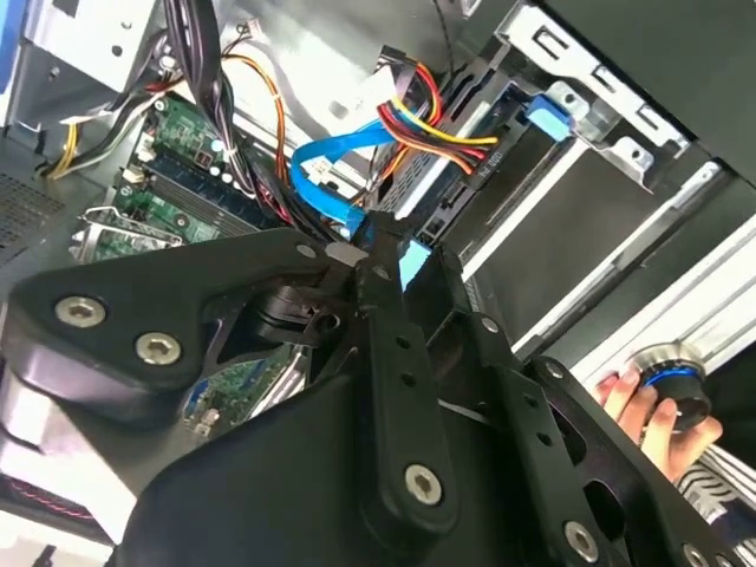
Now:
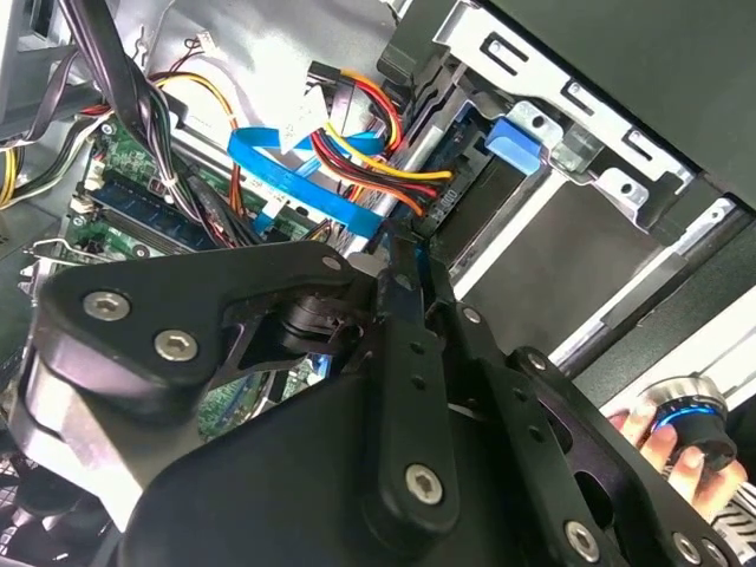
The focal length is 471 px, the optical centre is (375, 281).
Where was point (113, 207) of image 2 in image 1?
[166, 176]
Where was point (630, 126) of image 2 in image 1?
[642, 102]
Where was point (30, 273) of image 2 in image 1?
[81, 238]
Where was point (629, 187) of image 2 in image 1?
[637, 153]
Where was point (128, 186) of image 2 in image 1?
[176, 158]
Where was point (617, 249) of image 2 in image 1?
[623, 209]
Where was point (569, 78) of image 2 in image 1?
[599, 63]
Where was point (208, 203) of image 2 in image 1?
[260, 172]
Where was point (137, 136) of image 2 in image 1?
[206, 110]
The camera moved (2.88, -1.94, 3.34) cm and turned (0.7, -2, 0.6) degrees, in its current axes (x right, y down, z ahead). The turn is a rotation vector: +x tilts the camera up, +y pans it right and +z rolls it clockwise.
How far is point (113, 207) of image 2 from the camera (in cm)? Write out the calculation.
In image 1: (166, 176)
Lens distortion: small
With the camera's turn undone = (166, 176) rotated by (-0.7, 2, -0.6) degrees = (185, 186)
Parallax in x = 185 - 113 = 72 px
Pixels from centre = 185 - 375 = -190 px
Depth = (focal length · move right - pixels from centre · move ahead) / parallax = (471 · 2.88 - (-190) · 3.34) / 72 = (1356.48 - (-634.6)) / 72 = 1991.08 / 72 = 27.7 cm
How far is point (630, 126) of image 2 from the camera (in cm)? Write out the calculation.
In image 1: (642, 102)
Lens distortion: small
With the camera's turn undone = (642, 102) rotated by (-0.7, 2, -0.6) degrees = (661, 102)
Parallax in x = 661 - 630 = 31 px
Pixels from centre = 661 - 375 = 286 px
Depth = (focal length · move right - pixels from centre · move ahead) / parallax = (471 · 2.88 - 286 · 3.34) / 31 = (1356.48 - 955.24) / 31 = 401.24 / 31 = 12.9 cm
